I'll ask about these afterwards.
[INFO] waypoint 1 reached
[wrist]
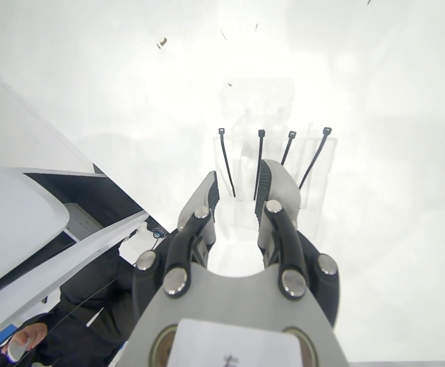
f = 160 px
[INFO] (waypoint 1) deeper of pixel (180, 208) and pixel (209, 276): pixel (180, 208)
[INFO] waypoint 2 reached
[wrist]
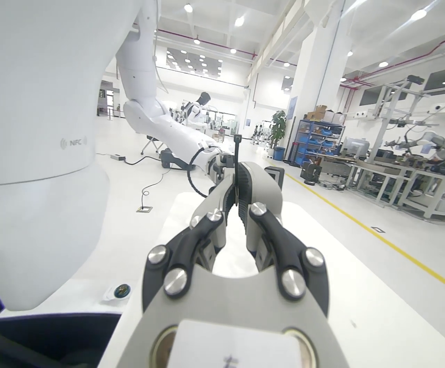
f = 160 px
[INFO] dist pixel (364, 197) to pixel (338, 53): 385.8 cm
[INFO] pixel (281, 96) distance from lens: 668.0 cm
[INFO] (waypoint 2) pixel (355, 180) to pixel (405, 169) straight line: 90.5 cm
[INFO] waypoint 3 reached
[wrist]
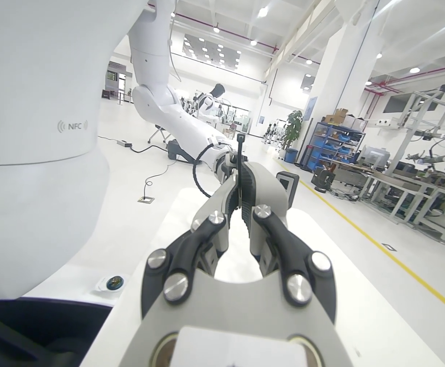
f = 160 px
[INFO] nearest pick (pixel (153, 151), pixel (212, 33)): pixel (153, 151)
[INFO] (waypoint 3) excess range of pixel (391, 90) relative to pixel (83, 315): 432.8 cm
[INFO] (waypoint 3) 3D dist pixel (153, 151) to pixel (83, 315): 298.2 cm
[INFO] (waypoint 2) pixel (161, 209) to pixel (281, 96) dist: 679.0 cm
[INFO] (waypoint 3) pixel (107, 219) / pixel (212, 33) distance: 742.6 cm
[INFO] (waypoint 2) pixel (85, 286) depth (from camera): 57.3 cm
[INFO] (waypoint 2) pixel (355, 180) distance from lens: 374.2 cm
